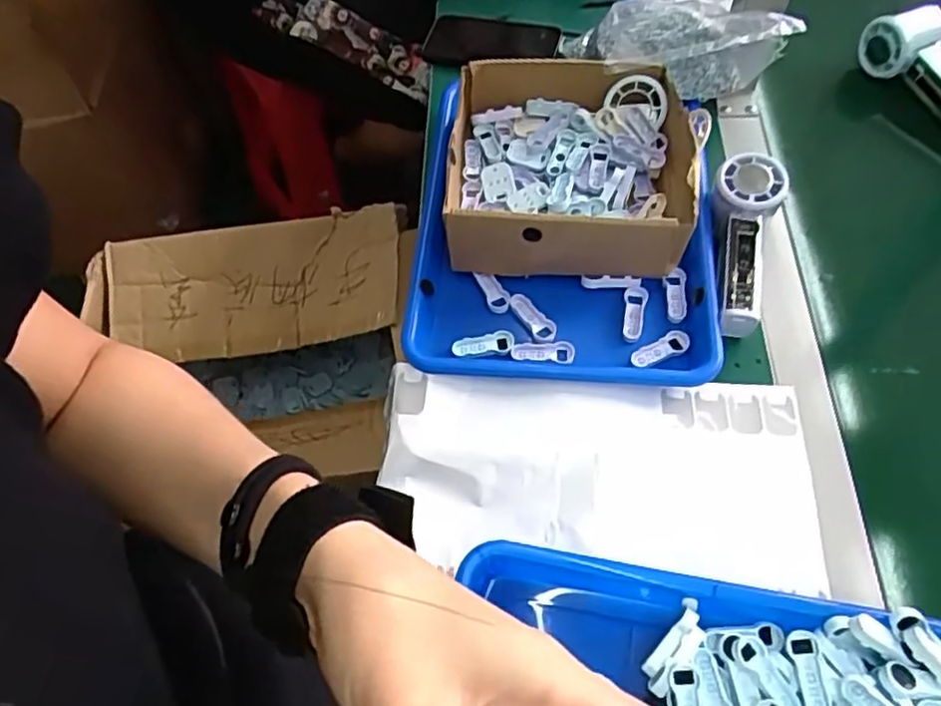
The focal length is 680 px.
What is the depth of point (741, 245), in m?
0.55
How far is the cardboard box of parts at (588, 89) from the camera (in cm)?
60.4
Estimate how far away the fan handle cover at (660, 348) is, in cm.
55.2
